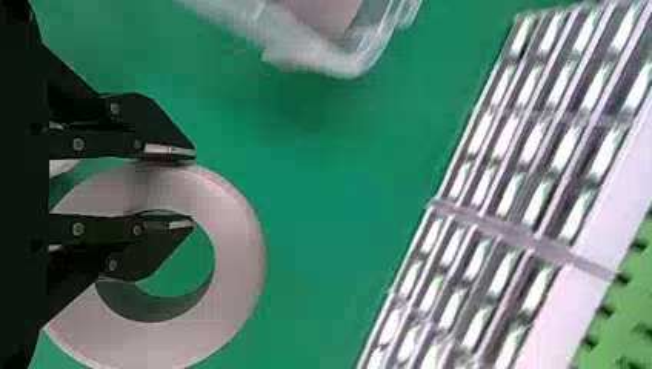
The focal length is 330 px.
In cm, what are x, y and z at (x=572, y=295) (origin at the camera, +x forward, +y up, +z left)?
(40.7, -13.5, -30.4)

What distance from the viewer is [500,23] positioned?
529 mm

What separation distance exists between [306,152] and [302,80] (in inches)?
3.48

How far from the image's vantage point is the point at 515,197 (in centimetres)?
44.4

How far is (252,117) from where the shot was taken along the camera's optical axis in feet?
1.247

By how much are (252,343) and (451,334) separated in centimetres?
27.9

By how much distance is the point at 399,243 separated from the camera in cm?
55.1

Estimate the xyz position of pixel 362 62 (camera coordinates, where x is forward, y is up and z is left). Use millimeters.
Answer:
(268, 101, -28)

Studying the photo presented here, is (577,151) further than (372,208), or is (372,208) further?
(372,208)

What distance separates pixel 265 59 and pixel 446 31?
286 millimetres

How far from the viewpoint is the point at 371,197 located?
49.7 cm

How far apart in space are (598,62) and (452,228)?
0.924 feet

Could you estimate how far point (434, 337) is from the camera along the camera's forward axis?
18.67 inches

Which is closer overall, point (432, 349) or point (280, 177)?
point (280, 177)

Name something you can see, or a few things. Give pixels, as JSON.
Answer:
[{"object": "gray ring", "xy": [237, 260]}]

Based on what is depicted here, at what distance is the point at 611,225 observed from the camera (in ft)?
1.327

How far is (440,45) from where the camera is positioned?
0.483 m

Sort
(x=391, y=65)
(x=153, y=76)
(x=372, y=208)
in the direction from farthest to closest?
(x=372, y=208) > (x=391, y=65) > (x=153, y=76)
